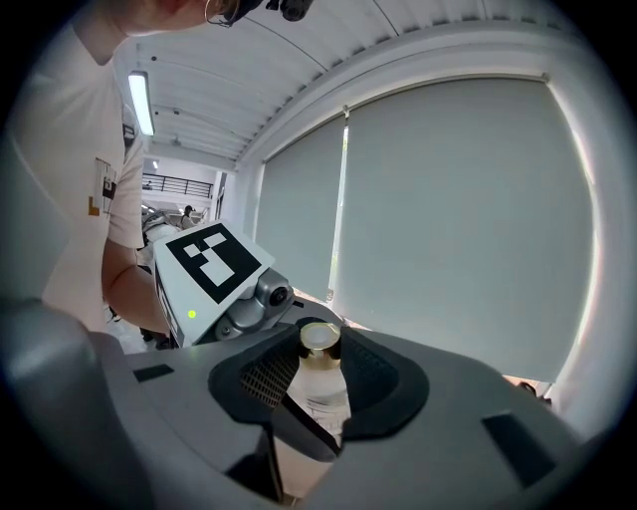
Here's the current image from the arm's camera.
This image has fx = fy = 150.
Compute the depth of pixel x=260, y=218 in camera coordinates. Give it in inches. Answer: 95.0
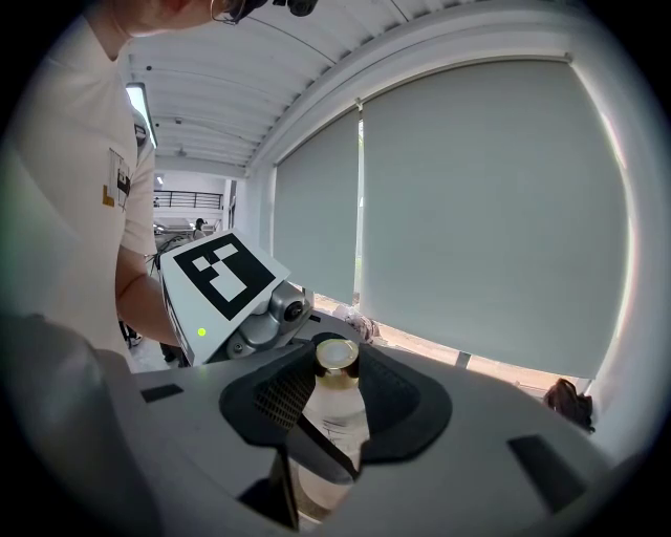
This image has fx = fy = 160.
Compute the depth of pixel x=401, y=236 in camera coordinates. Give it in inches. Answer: 39.8
